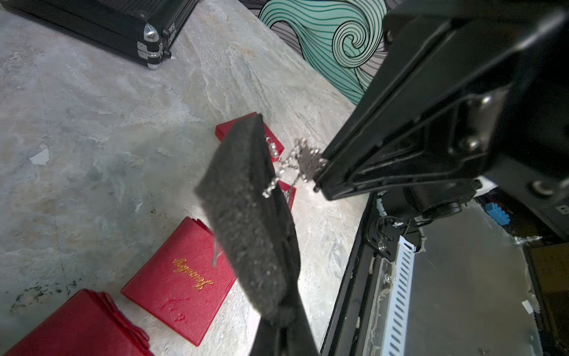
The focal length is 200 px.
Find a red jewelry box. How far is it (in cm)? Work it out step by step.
Pixel: (178, 287)
Endpoints: (155, 253), (223, 301)
Span in pixels = √((223 - 155)² + (301 - 253)²) = 83 px
Real span ≈ 8.2 cm
Depth = focal length · real span / span in pixels = 200 · 8.2 / 83 = 19.8 cm
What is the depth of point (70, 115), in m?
0.255
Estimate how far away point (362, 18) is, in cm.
49.9
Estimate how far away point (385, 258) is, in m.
0.361
